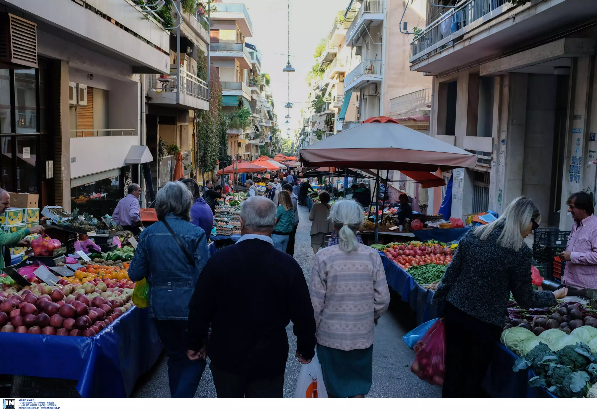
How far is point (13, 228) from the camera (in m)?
8.20
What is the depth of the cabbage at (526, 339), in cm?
427.3
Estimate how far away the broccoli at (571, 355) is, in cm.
376.6
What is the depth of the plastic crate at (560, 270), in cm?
717.2
